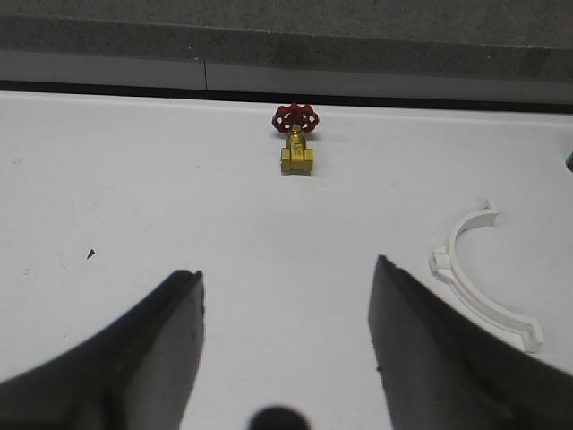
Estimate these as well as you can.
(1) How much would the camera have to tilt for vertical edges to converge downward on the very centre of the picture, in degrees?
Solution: 38
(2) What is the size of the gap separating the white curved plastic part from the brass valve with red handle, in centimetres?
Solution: 15
